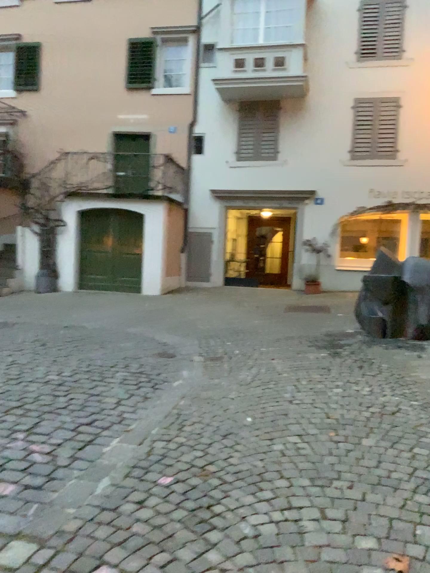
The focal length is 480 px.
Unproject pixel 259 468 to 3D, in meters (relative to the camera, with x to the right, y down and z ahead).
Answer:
(0.27, 1.10, 2.81)

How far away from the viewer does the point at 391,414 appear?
372 centimetres

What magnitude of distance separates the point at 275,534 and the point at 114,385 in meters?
2.56

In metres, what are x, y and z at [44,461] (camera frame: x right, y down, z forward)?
(-1.01, 1.08, 2.85)

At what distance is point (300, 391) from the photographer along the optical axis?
4.28m

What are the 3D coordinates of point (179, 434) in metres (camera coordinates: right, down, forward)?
(-0.24, 1.07, 3.31)

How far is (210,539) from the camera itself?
2104 mm

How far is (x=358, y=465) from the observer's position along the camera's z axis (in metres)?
2.84

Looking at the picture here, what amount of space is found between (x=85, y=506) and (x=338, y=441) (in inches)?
66.4

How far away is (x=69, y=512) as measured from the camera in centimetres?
232

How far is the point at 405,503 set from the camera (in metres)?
2.42

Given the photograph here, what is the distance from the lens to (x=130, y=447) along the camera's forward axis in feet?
10.1

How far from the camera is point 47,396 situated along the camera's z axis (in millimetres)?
3977

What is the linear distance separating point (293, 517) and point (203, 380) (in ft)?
7.95

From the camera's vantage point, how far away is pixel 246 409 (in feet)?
12.6
